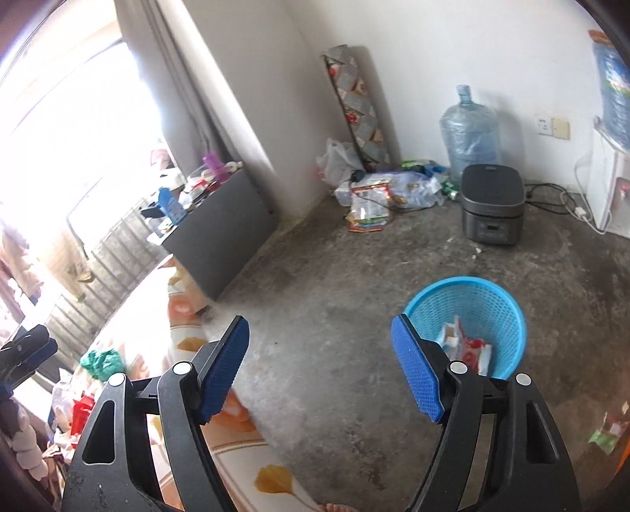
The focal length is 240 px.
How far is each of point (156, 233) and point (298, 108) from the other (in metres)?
0.96

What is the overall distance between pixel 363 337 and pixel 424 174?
2.721ft

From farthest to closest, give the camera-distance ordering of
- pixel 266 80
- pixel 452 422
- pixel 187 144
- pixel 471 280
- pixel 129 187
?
pixel 129 187 > pixel 187 144 > pixel 266 80 > pixel 471 280 > pixel 452 422

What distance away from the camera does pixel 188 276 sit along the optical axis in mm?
454

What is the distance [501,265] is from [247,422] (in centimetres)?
78.9

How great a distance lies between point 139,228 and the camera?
180.8 centimetres

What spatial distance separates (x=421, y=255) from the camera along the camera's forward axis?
31.42 inches

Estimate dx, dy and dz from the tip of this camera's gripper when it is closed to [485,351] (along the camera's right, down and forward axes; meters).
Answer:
(0.355, 0.165, 0.286)

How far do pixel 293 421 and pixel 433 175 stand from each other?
1123 millimetres

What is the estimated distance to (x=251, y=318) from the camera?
0.92 metres

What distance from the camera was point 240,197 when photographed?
1.14 metres

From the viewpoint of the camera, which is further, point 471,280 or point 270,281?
point 270,281

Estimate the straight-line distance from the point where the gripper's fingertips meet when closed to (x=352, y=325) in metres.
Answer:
0.62

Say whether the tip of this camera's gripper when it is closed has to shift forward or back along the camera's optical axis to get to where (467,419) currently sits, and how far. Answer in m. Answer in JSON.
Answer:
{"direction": "back", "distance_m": 0.081}

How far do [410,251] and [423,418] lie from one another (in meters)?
0.57

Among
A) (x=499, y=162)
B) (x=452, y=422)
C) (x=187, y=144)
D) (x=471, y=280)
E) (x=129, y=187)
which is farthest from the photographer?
(x=129, y=187)

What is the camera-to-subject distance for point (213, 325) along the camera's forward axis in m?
0.98

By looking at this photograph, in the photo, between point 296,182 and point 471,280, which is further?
point 296,182

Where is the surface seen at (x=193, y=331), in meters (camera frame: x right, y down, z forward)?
(-0.177, 0.098, 0.291)

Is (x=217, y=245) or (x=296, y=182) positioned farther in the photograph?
(x=296, y=182)

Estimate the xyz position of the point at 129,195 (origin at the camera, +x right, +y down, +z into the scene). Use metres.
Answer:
(-1.786, -0.594, 1.662)

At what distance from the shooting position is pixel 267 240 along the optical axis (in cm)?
129.8

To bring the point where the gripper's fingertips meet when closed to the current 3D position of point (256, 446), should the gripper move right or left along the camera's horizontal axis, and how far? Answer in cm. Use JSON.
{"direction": "left", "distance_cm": 6.1}

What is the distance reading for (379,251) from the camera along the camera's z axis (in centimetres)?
90.2

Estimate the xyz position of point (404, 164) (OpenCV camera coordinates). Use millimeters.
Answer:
(460, -538, 1238)

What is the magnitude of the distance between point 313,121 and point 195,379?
1373 millimetres

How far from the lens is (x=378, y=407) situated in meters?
0.51
